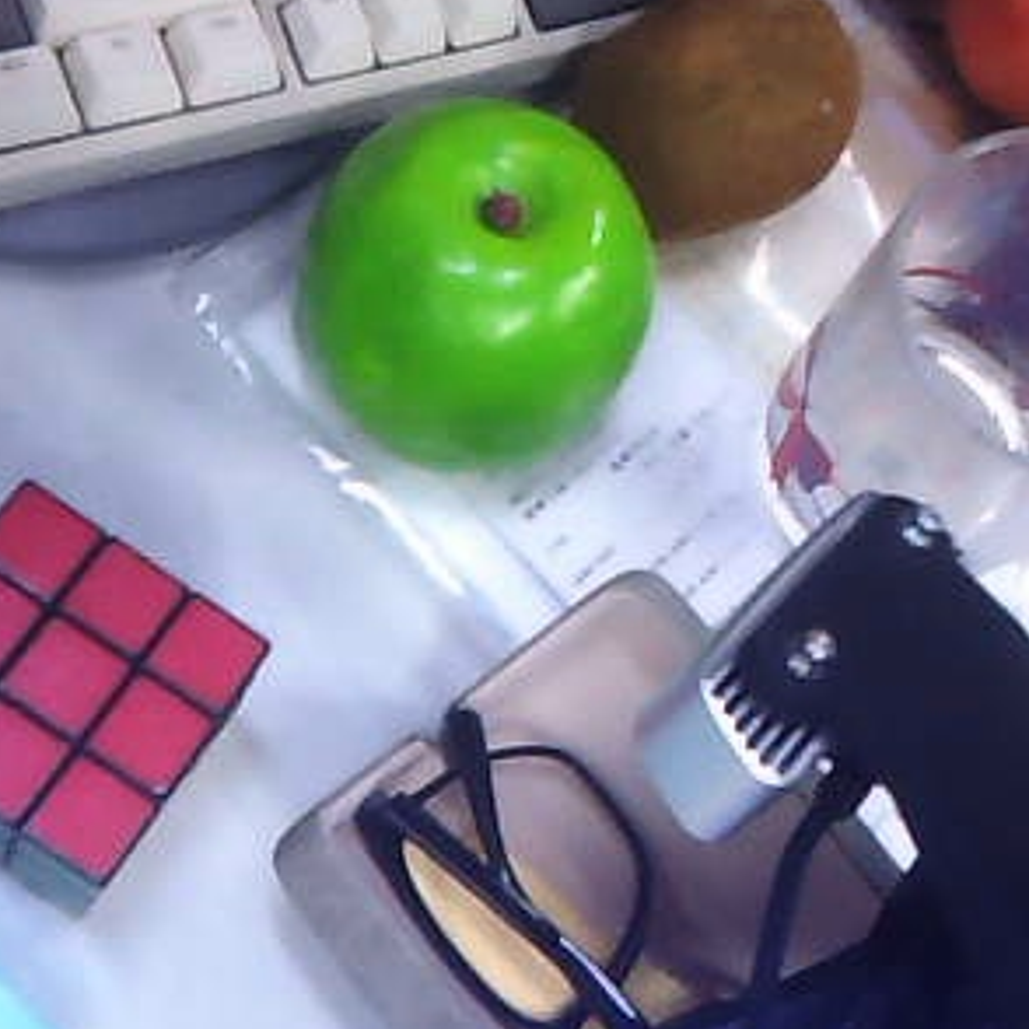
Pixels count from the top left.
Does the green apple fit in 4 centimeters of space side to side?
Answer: no
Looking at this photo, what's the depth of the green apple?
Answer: 33 centimeters
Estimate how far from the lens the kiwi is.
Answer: 37 centimeters
